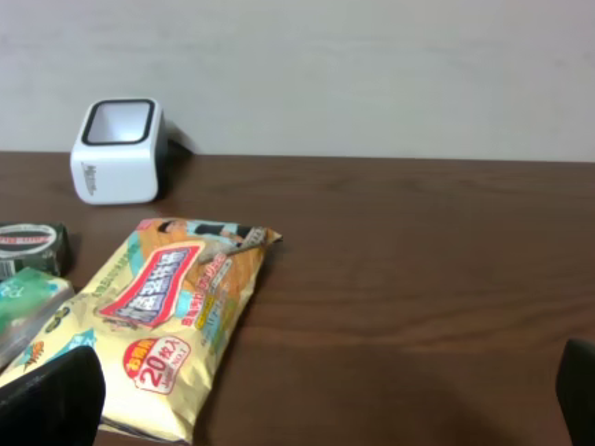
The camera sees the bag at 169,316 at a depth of 28.8 cm.
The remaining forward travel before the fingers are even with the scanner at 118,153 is 37.6 cm.
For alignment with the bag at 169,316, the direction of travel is left.
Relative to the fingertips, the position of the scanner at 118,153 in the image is higher.
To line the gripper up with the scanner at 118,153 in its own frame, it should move 21.4 cm to the left and 5.2 cm down.
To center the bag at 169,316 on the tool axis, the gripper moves 10.0 cm to the left and 10.3 cm down.
